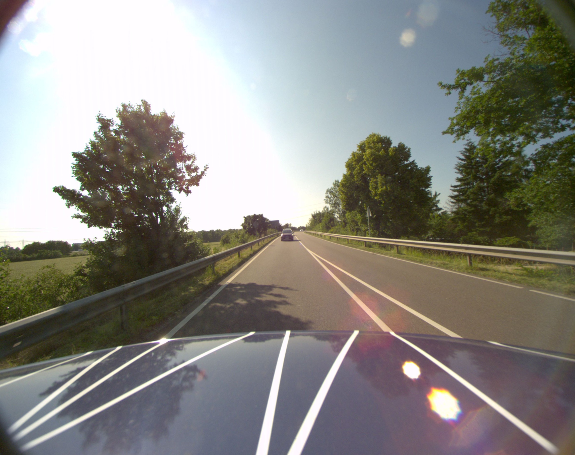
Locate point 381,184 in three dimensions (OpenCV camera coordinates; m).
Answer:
(6.98, -3.39, 15.23)

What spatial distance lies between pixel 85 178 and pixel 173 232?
10.4 feet

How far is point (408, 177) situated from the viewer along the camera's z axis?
15.3 metres

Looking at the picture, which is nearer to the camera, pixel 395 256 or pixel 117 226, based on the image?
pixel 117 226

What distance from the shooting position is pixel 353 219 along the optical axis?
2617 centimetres

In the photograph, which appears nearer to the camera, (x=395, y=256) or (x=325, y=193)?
(x=395, y=256)

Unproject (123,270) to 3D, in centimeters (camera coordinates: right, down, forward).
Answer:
(-575, 142, 703)

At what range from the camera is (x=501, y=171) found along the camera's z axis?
91.1 ft

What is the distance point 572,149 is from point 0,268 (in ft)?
53.9

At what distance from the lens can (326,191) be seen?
3524 cm

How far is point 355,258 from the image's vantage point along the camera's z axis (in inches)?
427

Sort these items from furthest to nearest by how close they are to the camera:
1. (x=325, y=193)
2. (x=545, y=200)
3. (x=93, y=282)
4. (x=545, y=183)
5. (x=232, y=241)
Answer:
(x=325, y=193), (x=232, y=241), (x=545, y=200), (x=545, y=183), (x=93, y=282)

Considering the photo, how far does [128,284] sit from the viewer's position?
22.4ft

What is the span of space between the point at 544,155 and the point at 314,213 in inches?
2438

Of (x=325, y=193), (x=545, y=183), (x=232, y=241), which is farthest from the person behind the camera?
(x=325, y=193)

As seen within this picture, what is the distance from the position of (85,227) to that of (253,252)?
9018mm

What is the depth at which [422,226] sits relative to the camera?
16411 mm

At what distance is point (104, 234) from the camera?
26.2 feet

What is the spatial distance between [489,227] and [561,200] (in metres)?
31.0

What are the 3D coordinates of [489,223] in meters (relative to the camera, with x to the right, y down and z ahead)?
(28.90, -0.92, 29.08)

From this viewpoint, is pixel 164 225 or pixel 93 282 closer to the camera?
pixel 93 282

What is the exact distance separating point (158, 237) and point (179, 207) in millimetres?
1641

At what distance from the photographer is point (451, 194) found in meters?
33.6
